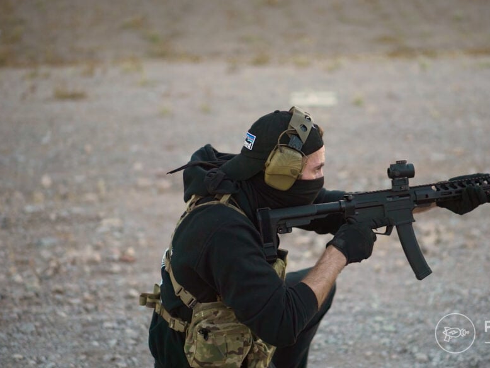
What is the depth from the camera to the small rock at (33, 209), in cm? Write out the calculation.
Opposite edges: (23, 209), (43, 209)
Actual size parallel to the image plane ≈ 22.1 cm
Size in pixels = 43 - 23 = 20 px
Focal length ≈ 610 px
Depth = focal length · actual size / size in pixels = 610 · 22.1 / 20 = 674.0 cm
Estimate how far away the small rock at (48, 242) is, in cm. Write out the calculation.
Opposite edges: (36, 243), (58, 241)
Actual size parallel to the image plane ≈ 20.8 cm
Size in pixels = √((58 - 36)² + (243 - 241)²) = 22 px
Depth = focal length · actual size / size in pixels = 610 · 20.8 / 22 = 576.7 cm
